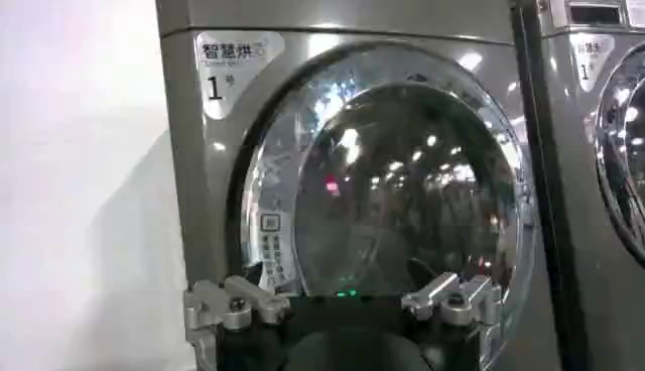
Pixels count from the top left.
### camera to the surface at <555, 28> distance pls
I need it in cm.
The depth is 44.8 centimetres.

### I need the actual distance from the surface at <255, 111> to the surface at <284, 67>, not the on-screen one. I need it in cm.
Roughly 5.7 centimetres in a straight line.

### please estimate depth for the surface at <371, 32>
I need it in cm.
Its depth is about 37.9 centimetres.

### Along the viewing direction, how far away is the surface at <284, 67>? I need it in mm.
Looks like 341 millimetres.

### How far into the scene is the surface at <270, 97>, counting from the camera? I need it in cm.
Estimated at 33.4 centimetres.

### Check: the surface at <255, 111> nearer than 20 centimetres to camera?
No

